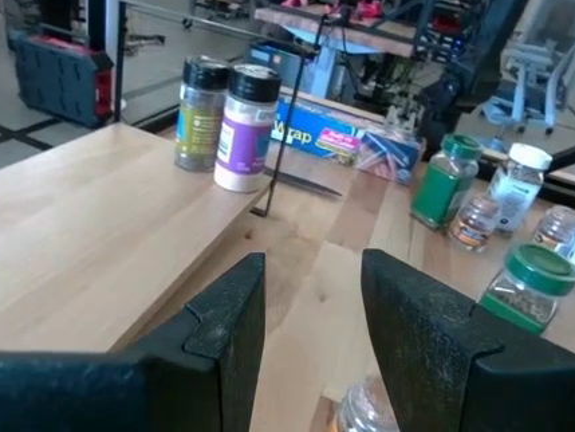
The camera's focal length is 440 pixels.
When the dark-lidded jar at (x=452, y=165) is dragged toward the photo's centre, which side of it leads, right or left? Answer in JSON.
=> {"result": "left"}
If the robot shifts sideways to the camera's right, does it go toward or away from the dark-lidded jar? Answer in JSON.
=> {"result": "toward"}
